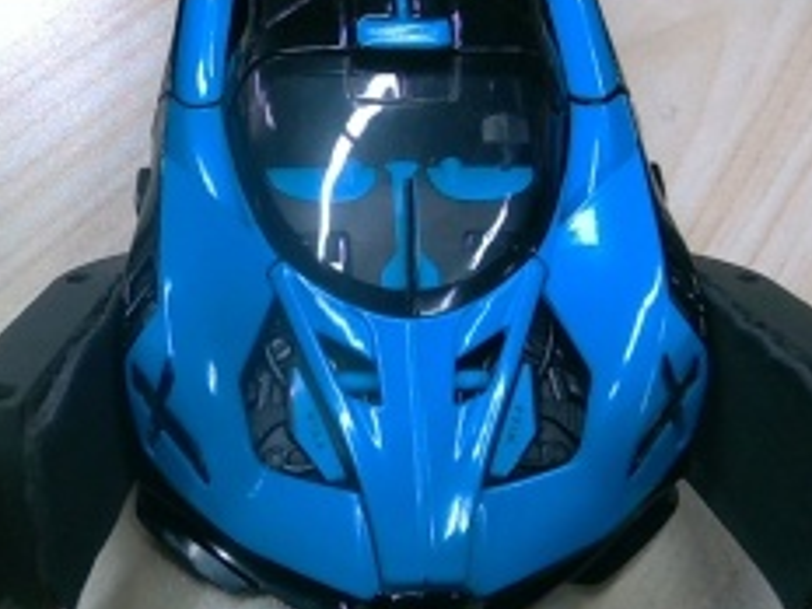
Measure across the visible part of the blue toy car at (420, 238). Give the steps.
True size ≈ 5.9 cm
Opposite edges: (138, 238), (677, 238)
Size in the image = 677 − 138 = 539 px
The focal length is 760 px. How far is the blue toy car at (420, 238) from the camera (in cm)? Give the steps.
Distance from the camera = focal length × true size ÷ size in the image = 760 × 5.9 ÷ 539 = 8.3 cm
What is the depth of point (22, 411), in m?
0.063
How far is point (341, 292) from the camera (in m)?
0.079
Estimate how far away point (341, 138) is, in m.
0.083
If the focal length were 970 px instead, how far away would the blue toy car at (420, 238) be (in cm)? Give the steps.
Distance from the camera = focal length × true size ÷ size in the image = 970 × 5.9 ÷ 539 = 10.6 cm
